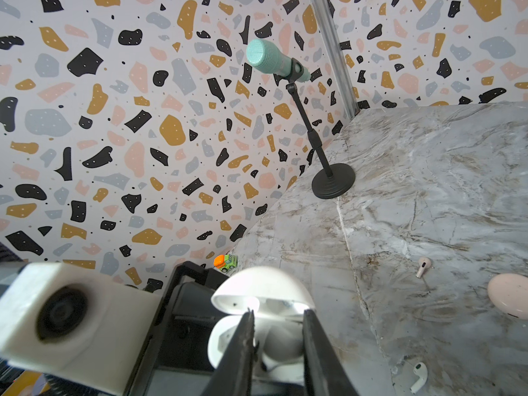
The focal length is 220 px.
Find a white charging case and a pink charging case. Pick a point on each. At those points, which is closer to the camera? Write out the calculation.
White charging case: pixel (258, 298), depth ~ 9.8 cm
Pink charging case: pixel (517, 301), depth ~ 25.5 cm
Depths: 9.8 < 25.5
Closer to the camera: white charging case
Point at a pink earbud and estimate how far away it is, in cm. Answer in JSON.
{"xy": [422, 266], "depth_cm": 33.6}
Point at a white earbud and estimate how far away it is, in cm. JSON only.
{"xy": [421, 373], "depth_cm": 26.5}
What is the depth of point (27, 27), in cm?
38.8
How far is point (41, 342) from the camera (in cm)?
8.4
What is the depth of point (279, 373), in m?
0.090
